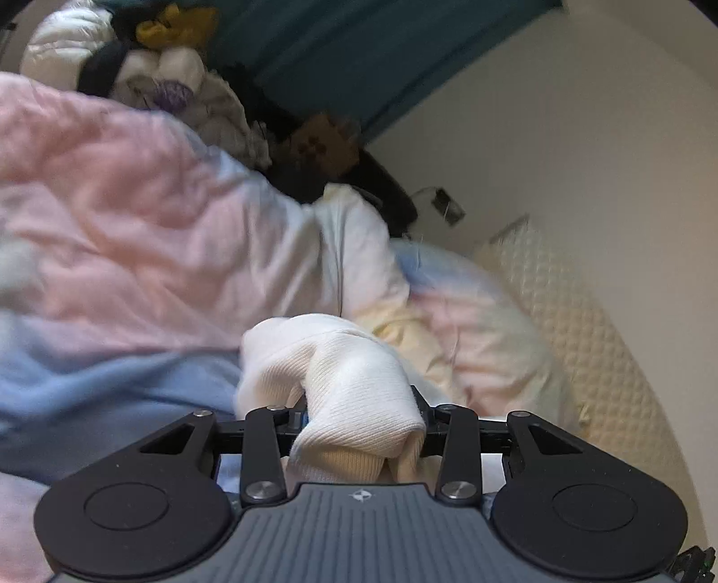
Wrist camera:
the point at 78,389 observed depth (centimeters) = 16.2
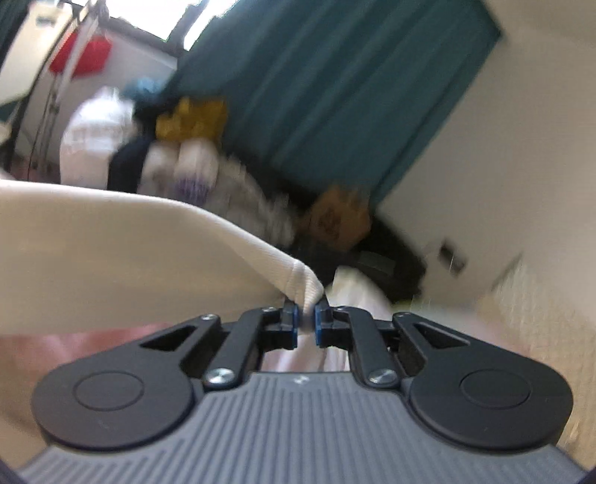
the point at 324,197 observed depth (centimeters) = 136.4
